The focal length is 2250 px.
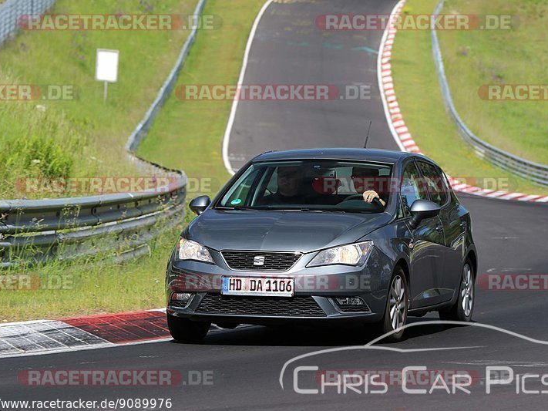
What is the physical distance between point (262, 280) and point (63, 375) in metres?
2.49

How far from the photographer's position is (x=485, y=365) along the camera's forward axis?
1630cm

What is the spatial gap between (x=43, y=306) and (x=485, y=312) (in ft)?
17.4

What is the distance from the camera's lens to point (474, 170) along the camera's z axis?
7232 centimetres

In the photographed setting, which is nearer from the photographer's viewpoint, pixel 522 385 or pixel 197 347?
pixel 522 385

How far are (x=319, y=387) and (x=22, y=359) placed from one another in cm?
312

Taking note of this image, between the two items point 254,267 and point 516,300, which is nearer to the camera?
point 254,267

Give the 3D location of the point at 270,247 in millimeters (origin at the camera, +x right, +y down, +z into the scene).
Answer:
(-30, 322, 17406)

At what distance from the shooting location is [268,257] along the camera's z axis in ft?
57.1

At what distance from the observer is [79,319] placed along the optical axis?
20.3 meters

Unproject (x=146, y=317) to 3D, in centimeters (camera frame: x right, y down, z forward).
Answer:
(-121, 106, 2128)

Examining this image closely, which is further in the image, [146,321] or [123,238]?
[123,238]

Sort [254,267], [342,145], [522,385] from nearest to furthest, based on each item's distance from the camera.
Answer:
[522,385] → [254,267] → [342,145]

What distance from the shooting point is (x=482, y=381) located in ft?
49.0

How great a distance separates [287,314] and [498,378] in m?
2.74

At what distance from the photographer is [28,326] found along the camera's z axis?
19.3m

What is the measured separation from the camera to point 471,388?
47.3ft

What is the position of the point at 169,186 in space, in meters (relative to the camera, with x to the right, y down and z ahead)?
(-1.59, -0.29, 34.31)

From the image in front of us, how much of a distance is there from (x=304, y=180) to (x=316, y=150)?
108 cm

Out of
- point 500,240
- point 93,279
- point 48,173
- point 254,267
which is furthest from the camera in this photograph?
point 500,240

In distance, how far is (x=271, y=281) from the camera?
17.3 metres

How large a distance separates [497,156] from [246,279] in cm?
5771

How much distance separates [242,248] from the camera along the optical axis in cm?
1752
